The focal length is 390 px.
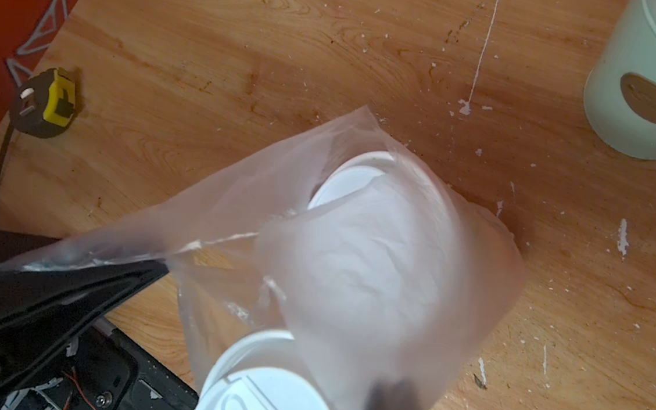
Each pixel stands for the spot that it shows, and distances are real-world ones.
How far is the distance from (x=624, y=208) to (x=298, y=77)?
34.9cm

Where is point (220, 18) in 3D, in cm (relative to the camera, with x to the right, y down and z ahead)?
(-12.9, -21.7, 50.3)

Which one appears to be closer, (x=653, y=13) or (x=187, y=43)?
(x=653, y=13)

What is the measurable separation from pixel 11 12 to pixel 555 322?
76.3 cm

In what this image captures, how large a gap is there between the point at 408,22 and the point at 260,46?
7.01 inches

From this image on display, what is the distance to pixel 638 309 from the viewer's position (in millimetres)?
281

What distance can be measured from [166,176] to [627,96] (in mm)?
461

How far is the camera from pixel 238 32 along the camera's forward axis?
0.488 meters

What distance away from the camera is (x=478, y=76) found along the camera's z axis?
0.366 meters

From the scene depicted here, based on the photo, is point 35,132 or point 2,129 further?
point 2,129

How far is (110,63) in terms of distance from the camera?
553mm

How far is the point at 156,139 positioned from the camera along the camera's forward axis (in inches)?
19.59

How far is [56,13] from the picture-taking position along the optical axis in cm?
64.2

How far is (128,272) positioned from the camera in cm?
18.1

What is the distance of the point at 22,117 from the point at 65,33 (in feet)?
0.442

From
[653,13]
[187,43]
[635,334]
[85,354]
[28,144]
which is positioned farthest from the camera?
[28,144]

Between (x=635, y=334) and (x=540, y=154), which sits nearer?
(x=635, y=334)

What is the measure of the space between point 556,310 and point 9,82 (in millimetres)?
762

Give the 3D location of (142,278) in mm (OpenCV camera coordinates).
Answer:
(-80, 30, 193)

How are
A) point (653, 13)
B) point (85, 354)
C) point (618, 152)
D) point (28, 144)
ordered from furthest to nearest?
point (28, 144), point (85, 354), point (618, 152), point (653, 13)

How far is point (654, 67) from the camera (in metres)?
0.209

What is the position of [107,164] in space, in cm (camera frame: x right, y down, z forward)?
(-25.5, -4.7, 51.6)

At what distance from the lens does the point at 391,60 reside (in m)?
0.405
